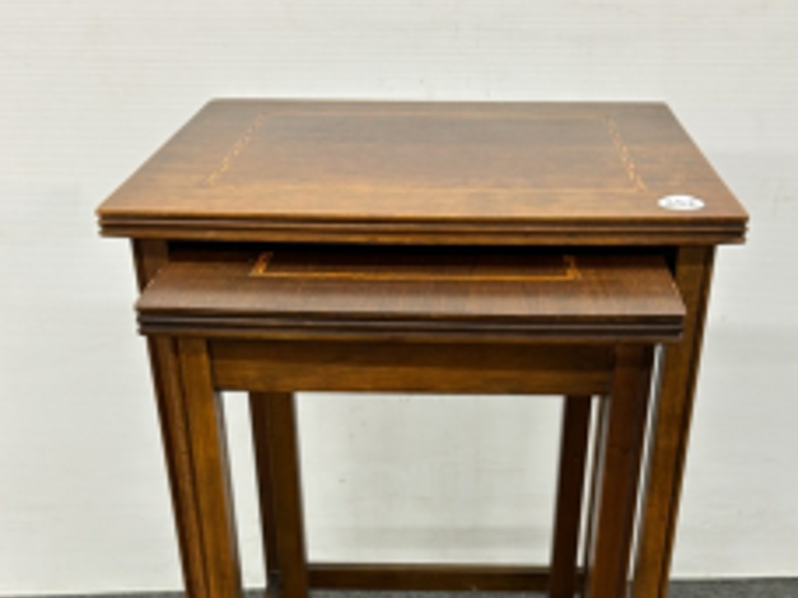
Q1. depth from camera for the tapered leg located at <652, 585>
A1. Looks like 1159 millimetres.

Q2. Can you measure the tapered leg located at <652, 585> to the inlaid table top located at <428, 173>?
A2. Around 358 millimetres.

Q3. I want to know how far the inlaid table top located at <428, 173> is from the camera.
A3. Roughly 1102 millimetres.

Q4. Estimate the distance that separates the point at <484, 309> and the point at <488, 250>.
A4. Looks like 120 millimetres.

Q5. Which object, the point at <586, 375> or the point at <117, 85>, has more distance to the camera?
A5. It's the point at <117, 85>.

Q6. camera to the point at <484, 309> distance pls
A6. I'd estimate 941 millimetres.

